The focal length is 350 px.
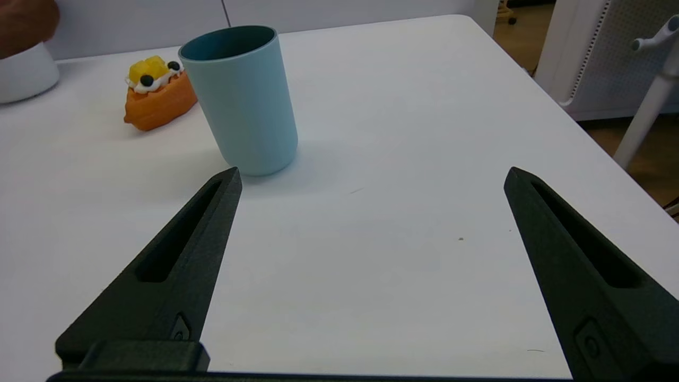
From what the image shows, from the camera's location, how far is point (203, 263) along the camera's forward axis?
0.097 m

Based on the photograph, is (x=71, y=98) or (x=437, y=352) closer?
(x=437, y=352)

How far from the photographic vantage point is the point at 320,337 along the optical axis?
228mm

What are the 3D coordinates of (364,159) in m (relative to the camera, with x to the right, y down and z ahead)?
(0.023, -0.037, 0.360)

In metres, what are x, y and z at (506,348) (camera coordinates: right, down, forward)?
(0.102, 0.095, 0.212)

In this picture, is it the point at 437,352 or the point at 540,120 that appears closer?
the point at 437,352

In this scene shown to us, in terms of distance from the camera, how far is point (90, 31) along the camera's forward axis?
64.8 cm

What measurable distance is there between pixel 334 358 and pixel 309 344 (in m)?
0.019

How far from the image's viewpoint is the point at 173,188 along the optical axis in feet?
1.164

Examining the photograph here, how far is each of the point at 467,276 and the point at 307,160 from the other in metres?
0.199

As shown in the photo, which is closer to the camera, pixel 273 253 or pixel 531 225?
pixel 531 225

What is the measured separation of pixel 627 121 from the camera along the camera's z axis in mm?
1503

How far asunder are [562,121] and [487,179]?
0.453 feet

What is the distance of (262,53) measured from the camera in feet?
0.912

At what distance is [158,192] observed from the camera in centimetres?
35.3

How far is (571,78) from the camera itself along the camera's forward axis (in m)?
1.338

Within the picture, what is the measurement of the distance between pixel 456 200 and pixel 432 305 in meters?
0.108

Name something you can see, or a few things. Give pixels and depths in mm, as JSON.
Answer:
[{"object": "grey-blue cup", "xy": [241, 98], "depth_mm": 289}]
